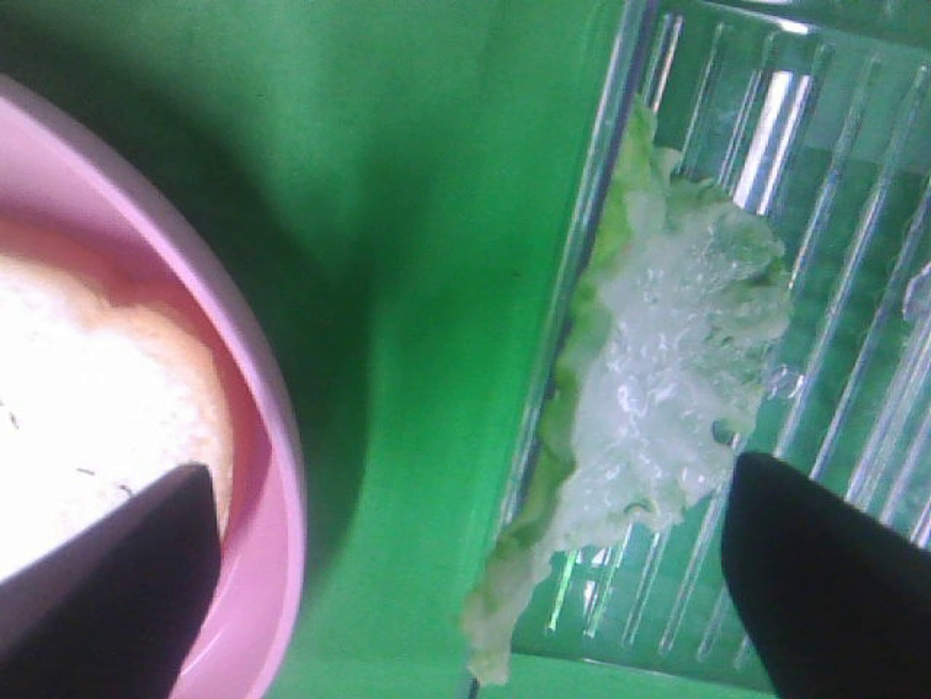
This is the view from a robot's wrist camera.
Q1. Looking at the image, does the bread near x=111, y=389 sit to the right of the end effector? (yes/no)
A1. no

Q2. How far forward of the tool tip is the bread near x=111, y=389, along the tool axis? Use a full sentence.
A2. Along the tool axis, the bread near x=111, y=389 sits beyond the tool tip by 36 millimetres.

